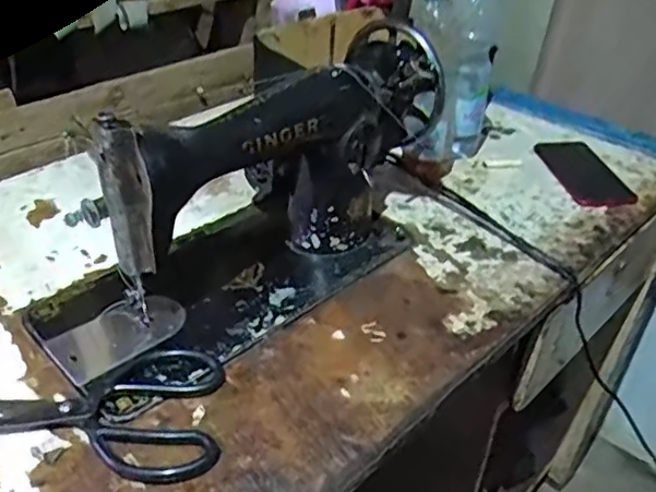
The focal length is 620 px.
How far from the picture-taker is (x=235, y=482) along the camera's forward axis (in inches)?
16.92

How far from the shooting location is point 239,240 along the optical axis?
65.1cm

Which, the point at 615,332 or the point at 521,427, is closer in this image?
the point at 615,332

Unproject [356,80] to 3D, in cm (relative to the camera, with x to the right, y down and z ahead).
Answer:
(2.7, -15.8, 58.7)

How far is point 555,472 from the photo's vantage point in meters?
1.23

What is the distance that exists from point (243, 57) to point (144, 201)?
679 millimetres

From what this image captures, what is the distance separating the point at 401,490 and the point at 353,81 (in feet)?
2.17

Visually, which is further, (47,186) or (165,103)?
(165,103)

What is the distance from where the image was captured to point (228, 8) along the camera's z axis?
110.2 cm

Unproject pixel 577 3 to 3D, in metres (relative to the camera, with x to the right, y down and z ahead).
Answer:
(0.423, -0.410, 1.046)

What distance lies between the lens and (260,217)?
2.243 ft

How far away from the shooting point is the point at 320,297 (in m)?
0.60

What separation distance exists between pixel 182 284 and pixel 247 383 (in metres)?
0.14

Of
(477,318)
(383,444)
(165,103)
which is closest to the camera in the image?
(383,444)

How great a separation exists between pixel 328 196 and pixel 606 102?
36.99 inches

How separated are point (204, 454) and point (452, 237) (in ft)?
1.20

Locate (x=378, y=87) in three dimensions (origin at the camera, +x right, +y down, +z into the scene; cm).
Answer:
(5.0, -15.6, 61.0)

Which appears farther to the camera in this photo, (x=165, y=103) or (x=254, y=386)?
(x=165, y=103)

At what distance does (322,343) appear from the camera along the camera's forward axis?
547mm

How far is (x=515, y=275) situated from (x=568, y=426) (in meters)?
0.66

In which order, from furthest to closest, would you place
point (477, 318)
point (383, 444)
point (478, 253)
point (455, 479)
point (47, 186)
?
point (455, 479)
point (47, 186)
point (478, 253)
point (477, 318)
point (383, 444)

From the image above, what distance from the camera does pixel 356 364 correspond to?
0.52 meters

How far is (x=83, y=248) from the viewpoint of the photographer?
2.126 feet
